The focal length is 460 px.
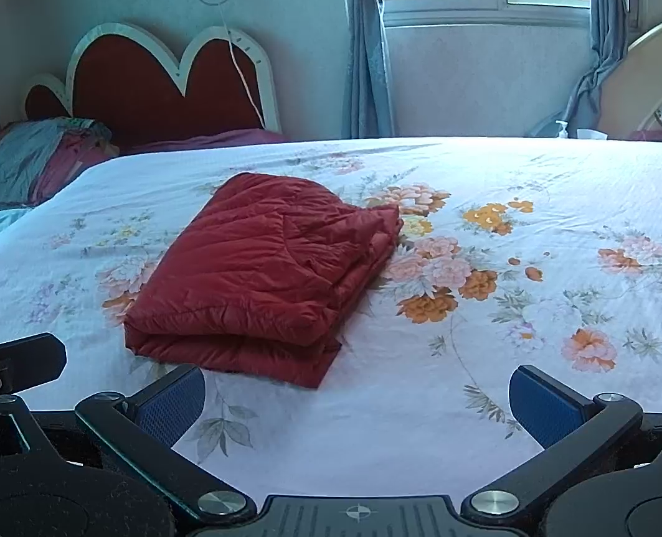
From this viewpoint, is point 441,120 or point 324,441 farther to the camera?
point 441,120

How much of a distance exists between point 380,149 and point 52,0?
2.028 meters

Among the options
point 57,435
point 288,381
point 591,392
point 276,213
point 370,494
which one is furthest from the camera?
point 276,213

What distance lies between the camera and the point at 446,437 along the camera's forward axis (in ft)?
1.099

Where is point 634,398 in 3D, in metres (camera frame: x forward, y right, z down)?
(0.322, 0.254, 0.112)

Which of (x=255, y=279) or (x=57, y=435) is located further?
(x=255, y=279)

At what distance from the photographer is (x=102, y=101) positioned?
1.902 meters

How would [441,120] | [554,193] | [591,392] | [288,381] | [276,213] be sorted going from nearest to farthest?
[591,392] → [288,381] → [276,213] → [554,193] → [441,120]

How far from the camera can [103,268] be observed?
2.077 feet

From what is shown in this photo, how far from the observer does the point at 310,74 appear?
1.726m

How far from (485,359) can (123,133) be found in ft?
6.695

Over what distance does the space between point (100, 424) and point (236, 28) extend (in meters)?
1.908

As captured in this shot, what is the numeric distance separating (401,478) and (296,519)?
28.5cm

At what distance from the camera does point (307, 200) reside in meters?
0.546

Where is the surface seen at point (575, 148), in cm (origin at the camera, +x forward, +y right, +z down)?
(79.3, 46.9, -23.2)

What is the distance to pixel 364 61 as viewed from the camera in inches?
59.70

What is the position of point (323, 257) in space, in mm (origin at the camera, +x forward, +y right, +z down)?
(451, -7, -10)

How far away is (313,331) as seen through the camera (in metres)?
0.386

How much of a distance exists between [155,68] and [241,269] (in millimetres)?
1725

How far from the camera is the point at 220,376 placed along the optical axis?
42.6cm

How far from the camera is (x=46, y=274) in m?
0.642

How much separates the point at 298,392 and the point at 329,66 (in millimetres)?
1567

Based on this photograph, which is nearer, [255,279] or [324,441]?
[324,441]
